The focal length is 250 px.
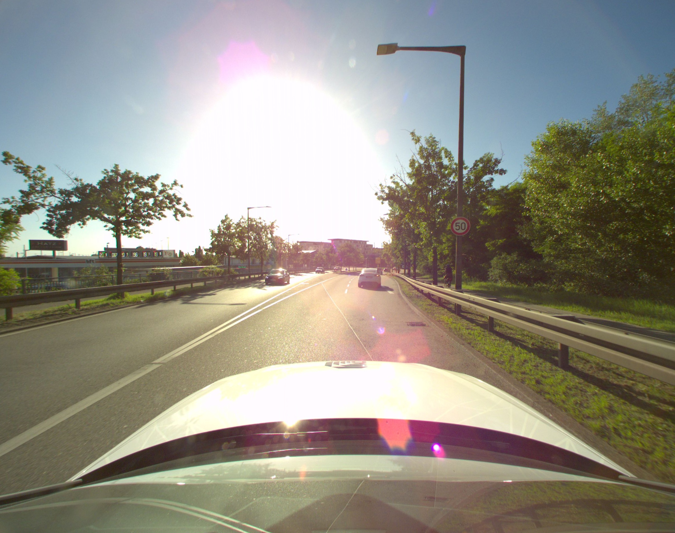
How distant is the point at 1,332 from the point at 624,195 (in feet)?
55.9

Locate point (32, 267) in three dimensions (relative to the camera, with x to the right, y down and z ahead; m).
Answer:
(-31.01, 0.23, 25.25)

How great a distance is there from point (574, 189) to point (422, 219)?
6.49 m

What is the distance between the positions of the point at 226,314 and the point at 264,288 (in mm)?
11388

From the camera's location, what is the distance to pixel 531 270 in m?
13.1

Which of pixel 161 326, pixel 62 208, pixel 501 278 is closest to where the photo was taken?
pixel 161 326

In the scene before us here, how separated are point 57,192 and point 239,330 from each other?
1027cm

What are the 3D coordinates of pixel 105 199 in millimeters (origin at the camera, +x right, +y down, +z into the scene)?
(-10848, -2978, 11585)

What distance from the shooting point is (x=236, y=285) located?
21487mm

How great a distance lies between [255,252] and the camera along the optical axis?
35.4 meters

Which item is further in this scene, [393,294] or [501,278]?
[501,278]

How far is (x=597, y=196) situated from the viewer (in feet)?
29.3

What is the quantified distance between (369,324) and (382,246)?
53986mm

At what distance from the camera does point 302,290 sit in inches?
701

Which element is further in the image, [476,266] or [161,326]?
[476,266]

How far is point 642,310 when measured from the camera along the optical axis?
6826 mm

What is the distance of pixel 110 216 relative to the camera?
12045 millimetres

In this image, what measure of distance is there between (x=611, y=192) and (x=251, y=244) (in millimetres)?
34436

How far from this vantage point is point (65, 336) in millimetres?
5796

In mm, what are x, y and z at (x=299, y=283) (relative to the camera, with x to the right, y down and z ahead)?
(-4304, 1877, 25594)

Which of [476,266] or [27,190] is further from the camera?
[476,266]

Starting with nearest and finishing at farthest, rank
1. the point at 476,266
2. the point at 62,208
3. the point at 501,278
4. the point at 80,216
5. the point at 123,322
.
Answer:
the point at 123,322 < the point at 62,208 < the point at 80,216 < the point at 501,278 < the point at 476,266

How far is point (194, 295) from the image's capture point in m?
14.1
